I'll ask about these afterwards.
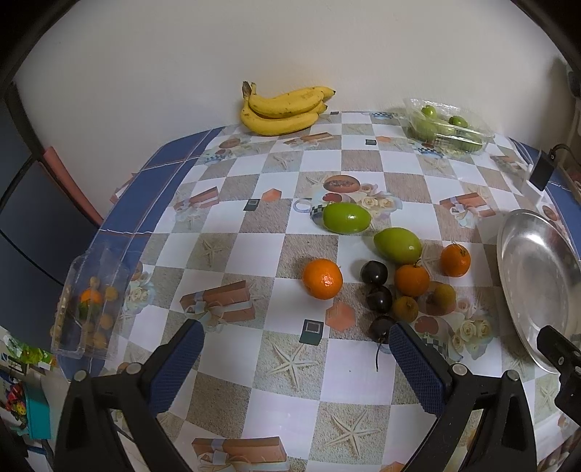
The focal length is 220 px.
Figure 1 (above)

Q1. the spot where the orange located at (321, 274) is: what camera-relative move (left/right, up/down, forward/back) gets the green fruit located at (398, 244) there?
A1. 3.2 inches left, 1.1 inches down and 0.2 inches back

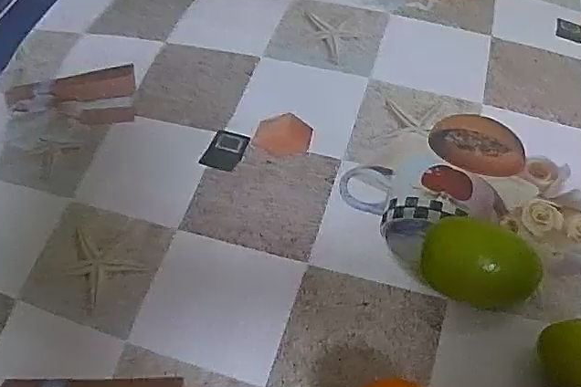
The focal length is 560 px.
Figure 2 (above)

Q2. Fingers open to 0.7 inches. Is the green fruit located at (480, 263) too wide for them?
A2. yes

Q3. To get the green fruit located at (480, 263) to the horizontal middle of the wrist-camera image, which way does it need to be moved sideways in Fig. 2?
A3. left

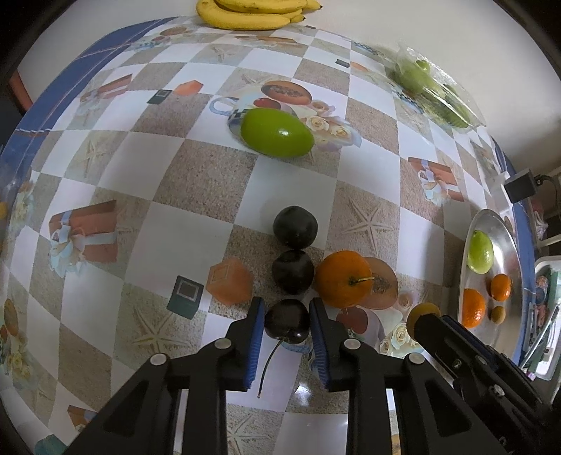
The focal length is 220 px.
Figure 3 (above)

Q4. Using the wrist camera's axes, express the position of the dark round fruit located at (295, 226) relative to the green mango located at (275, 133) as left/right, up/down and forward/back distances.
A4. 0.5 inches right, 2.7 inches down and 0.3 inches back

